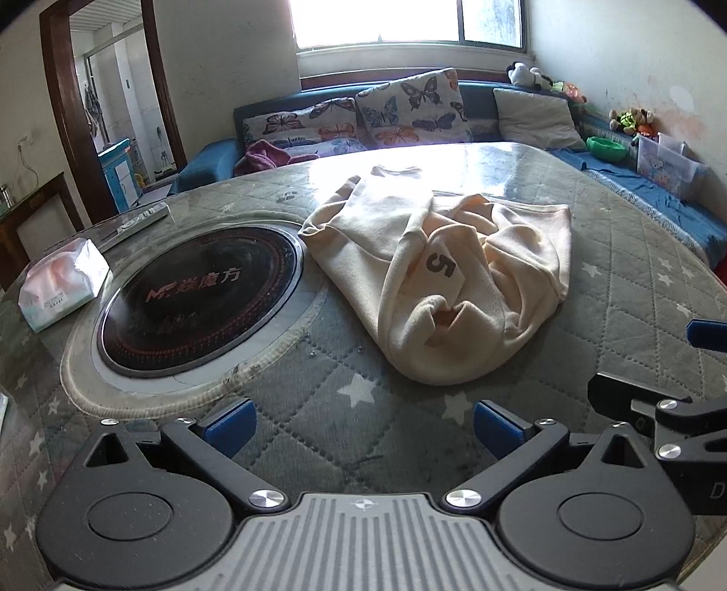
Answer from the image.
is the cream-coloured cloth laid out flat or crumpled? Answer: it's crumpled up in a loose heap.
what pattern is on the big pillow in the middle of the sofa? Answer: butterflies
What's the z-distance of the cream sweatshirt @ (449, 282) from the camera? Roughly is fine. Reply in plain English. Answer: The camera is separated from the cream sweatshirt @ (449, 282) by 230 millimetres.
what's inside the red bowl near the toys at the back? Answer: there's no red bowl there, it's green
The spot @ (138, 221) — depth? Roughly is fine. Reply in plain English. Answer: The distance from the camera to the spot @ (138, 221) is 440 millimetres.
